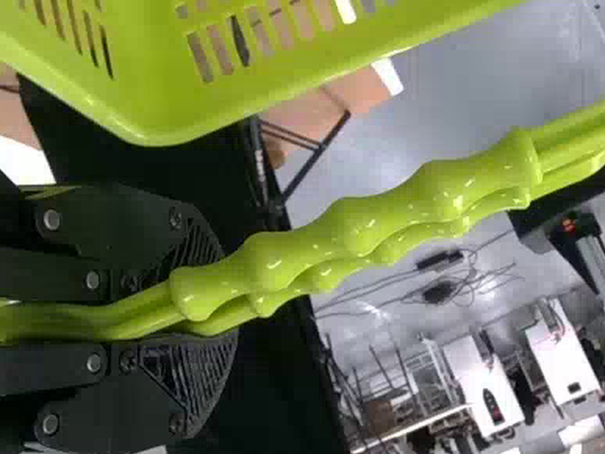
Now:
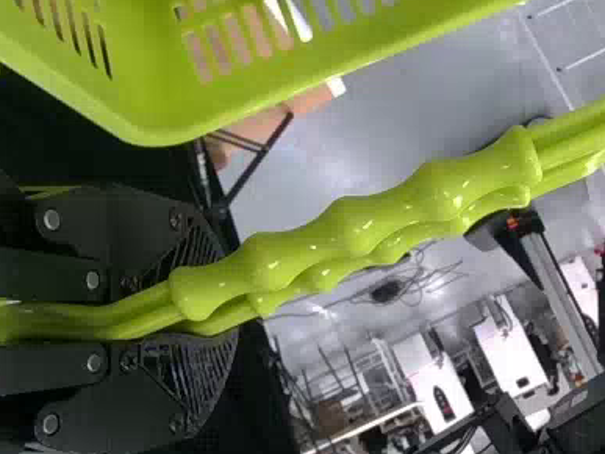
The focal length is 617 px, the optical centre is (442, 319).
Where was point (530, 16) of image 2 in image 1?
[598, 6]
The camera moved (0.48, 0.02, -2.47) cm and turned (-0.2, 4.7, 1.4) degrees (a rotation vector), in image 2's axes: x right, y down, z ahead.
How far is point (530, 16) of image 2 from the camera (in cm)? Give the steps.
Same point in image 1: (598, 6)
Lens distortion: small
Without the rotation = (598, 6) rotated by (0.2, -4.7, -1.4) degrees = (538, 5)
Shift in y = 5 - 16 = -11 px
Pixels from centre = 5 - 319 = -314 px
Depth = (focal length * move down - pixels from centre * move ahead) / shift = (617 * 0.02 - (-314) * (-2.47)) / (-11) = (12.34 - 775.58) / (-11) = -763.24 / (-11) = 69.4 cm
